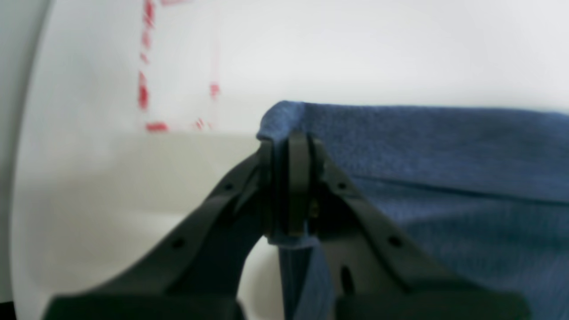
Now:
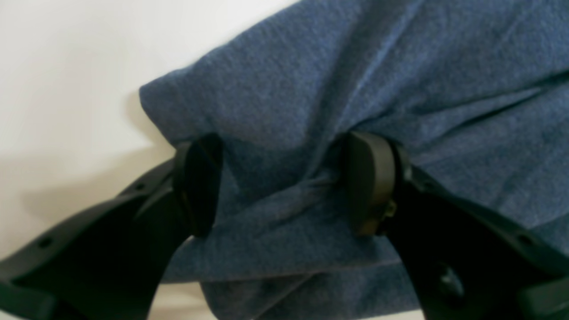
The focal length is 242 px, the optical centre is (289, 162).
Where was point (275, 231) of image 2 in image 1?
out of view
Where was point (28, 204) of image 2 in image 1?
out of view
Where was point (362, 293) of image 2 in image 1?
out of view
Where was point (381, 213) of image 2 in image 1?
moved
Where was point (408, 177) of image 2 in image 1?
on the gripper
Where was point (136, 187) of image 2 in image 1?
on the gripper
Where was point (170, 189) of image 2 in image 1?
on the gripper
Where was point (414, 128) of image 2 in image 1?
out of view
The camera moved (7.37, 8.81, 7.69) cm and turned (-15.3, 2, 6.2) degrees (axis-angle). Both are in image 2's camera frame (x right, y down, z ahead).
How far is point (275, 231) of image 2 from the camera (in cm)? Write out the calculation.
Match in image 1: out of view, so can't triangulate
Depth by eye ≈ 10.9 cm
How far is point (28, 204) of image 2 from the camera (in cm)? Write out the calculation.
Match in image 1: out of view, so can't triangulate
Depth by eye ≈ 14.8 cm
